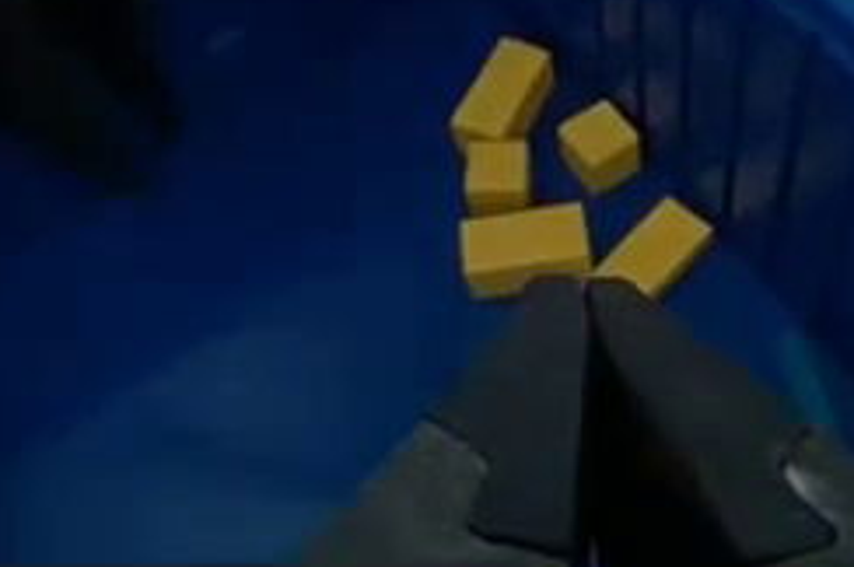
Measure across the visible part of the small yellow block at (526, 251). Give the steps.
Actual size ≈ 6.0 cm
Endpoints: (465, 261), (589, 241)
Apparent size = √((589 − 465)² + (261 − 241)²) = 126 px
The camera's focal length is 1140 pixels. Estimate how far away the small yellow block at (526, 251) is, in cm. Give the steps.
Depth = focal length × actual size ÷ apparent size = 1140 × 6.0 ÷ 126 = 54.3 cm
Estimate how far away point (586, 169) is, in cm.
57.0
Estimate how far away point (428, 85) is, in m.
0.637
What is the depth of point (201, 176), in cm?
61.7
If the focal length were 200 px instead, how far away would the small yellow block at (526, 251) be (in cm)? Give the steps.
Depth = focal length × actual size ÷ apparent size = 200 × 6.0 ÷ 126 = 9.5 cm
